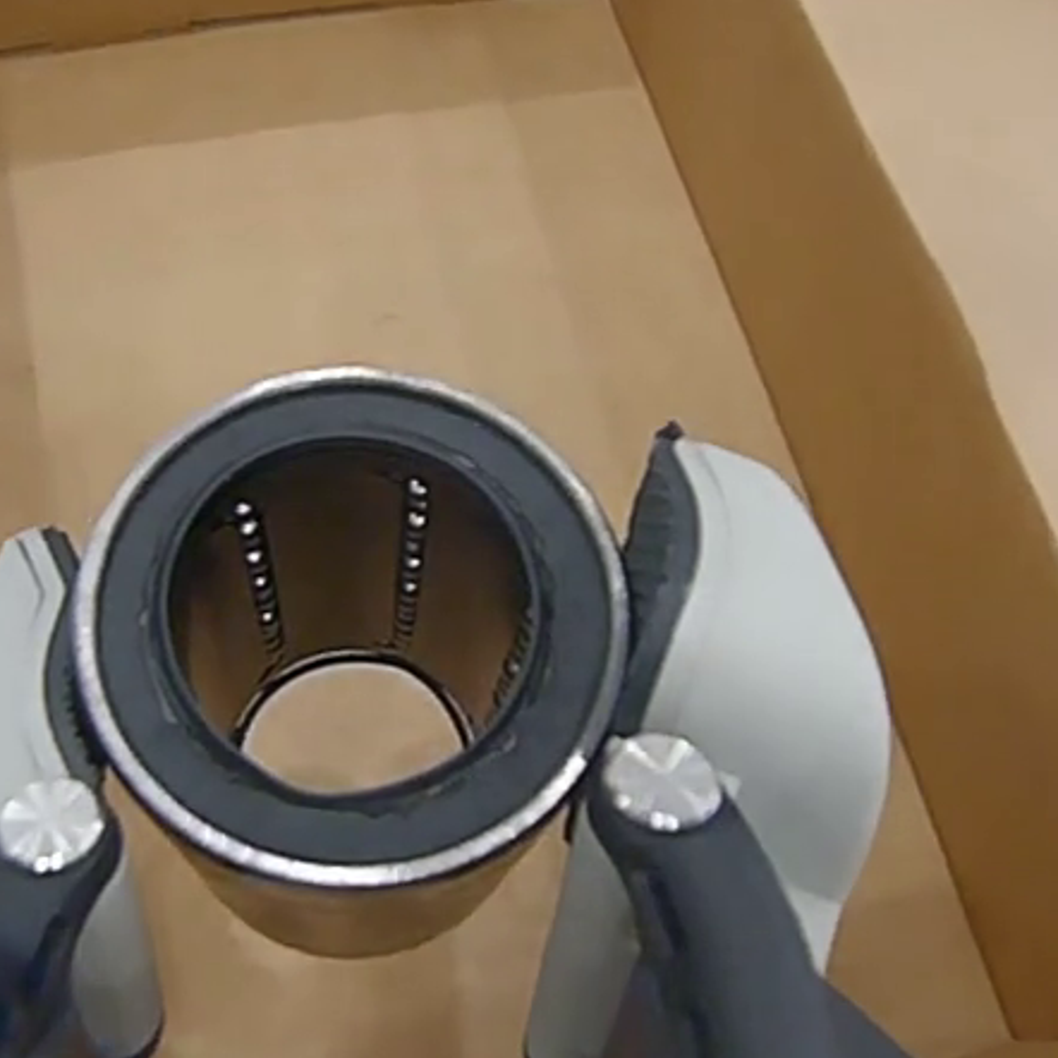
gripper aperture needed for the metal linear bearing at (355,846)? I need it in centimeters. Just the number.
5
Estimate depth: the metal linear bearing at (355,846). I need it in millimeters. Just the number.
99
